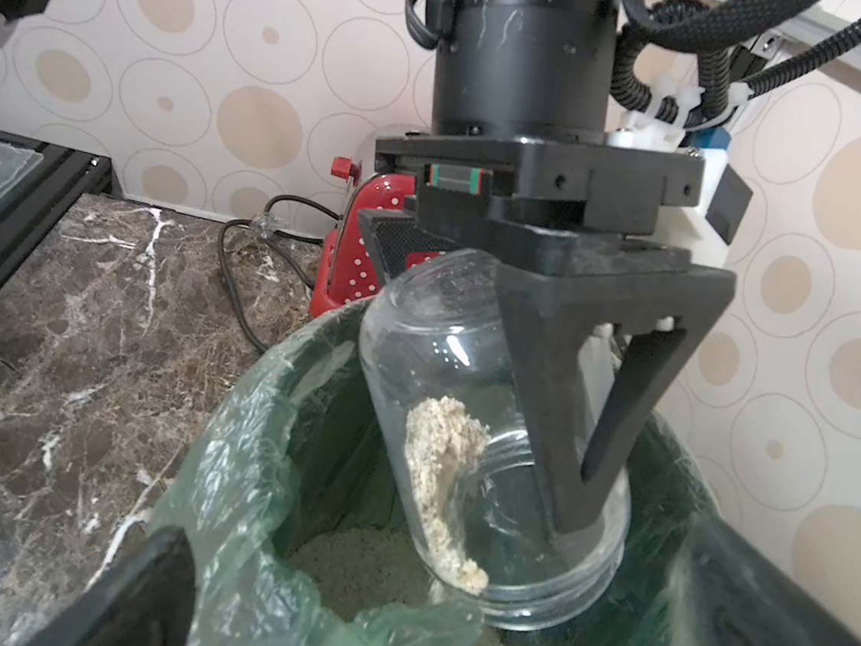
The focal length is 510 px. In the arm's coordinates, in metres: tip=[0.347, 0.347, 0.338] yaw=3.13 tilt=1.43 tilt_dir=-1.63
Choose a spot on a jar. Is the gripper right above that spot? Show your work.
Jar: at (534, 571)
Where the gripper would land: below the image
Error right in the image: about 0.054 m
Error up in the image: about 0.032 m
Image right, in the arm's axes = (cos(yaw), sin(yaw)) = (cos(3.13), sin(3.13)) = (-1.000, 0.012)
Image up, in the arm's axes = (-sin(yaw), cos(yaw)) = (-0.012, -1.000)
Move = error right * image right + error up * image up = 0.054 * (-1.000, 0.012) + 0.032 * (-0.012, -1.000) = (-0.054, -0.031) m
New position = tip + move = (0.347, 0.347) + (-0.054, -0.031) = (0.293, 0.316) m
Length of the move = sqrt((-0.054)^2 + (-0.031)^2) = 0.062 m
Lined up (within 0.02 m)? 0.062 >= 0.02, so no
